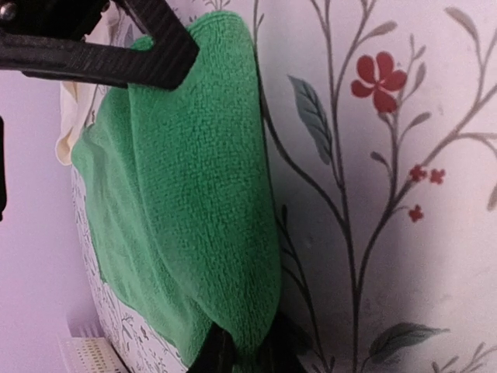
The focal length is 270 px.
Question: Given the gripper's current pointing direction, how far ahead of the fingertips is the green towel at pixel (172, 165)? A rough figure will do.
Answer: Around 1 centimetre forward.

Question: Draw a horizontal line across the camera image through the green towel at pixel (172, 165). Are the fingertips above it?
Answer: No.

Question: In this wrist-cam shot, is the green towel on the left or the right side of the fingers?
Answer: Going by the photo, left.

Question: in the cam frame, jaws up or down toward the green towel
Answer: The answer is up.

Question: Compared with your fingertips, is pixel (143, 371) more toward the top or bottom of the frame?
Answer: Pixel (143, 371) is closer to the bottom edge than the fingertips.

